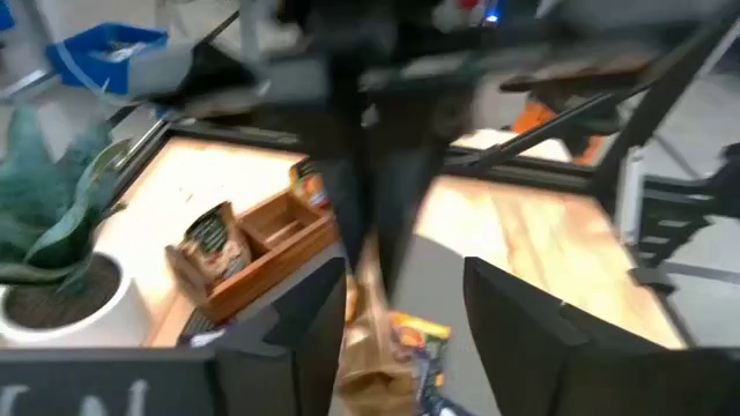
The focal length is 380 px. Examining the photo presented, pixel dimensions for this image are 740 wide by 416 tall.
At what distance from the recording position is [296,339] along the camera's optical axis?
0.062 metres

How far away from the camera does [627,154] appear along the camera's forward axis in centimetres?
58.4

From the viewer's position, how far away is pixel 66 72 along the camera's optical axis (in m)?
2.207

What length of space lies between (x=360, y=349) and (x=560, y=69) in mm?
113

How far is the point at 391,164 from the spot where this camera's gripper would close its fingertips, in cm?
3.7

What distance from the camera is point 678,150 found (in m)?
2.689

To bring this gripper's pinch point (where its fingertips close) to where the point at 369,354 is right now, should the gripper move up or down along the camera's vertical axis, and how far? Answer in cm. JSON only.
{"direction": "down", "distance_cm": 2.4}

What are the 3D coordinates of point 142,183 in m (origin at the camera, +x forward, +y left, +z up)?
(0.516, 0.320, 0.039)

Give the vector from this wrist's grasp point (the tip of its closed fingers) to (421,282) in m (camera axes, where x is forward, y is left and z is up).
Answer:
(0.346, -0.049, -0.068)

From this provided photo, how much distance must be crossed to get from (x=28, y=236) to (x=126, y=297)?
0.319ft

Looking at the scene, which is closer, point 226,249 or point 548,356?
point 548,356

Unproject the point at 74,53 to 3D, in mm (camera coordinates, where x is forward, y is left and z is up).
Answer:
(2147, 1732, 915)

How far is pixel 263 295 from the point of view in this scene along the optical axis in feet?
1.349

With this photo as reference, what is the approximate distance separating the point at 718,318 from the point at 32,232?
2212 mm

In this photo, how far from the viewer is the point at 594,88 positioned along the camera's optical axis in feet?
0.445

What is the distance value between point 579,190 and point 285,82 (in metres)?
0.645

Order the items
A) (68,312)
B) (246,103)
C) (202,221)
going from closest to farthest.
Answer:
(246,103), (68,312), (202,221)

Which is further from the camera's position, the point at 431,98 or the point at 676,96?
the point at 676,96

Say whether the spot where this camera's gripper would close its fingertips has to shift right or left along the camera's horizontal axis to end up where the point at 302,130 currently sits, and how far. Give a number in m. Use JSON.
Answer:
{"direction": "left", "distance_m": 0.034}

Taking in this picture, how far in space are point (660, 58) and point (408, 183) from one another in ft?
0.276

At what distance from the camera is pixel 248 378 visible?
0.140 ft

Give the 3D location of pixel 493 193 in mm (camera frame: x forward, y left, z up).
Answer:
(614, -197, 29)

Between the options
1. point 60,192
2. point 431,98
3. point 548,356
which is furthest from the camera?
point 60,192

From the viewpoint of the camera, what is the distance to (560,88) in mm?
139

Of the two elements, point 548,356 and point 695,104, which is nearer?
point 548,356

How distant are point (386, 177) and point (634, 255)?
1.897 ft

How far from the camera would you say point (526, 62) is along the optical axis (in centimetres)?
11.8
